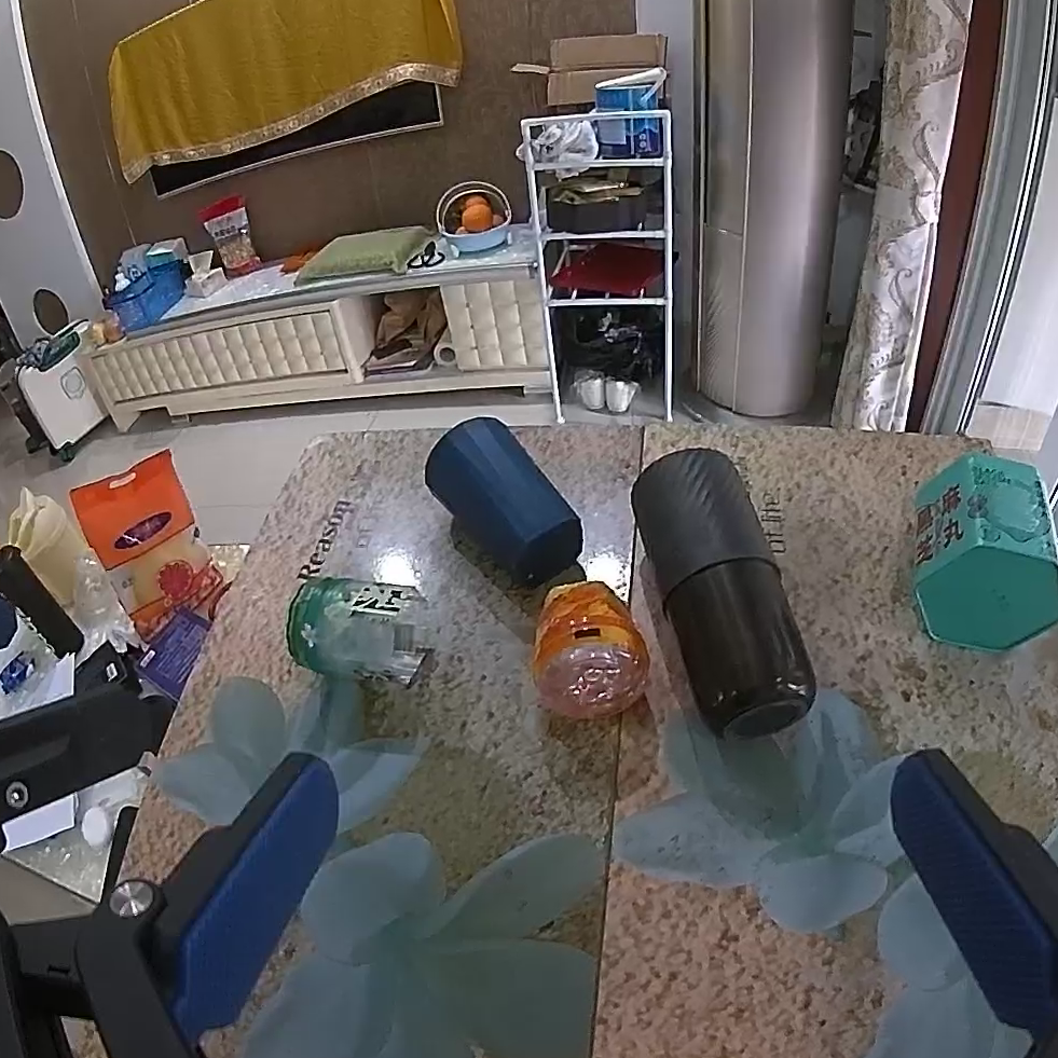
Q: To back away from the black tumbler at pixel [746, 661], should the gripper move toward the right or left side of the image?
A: left
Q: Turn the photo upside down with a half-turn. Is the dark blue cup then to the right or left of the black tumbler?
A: right
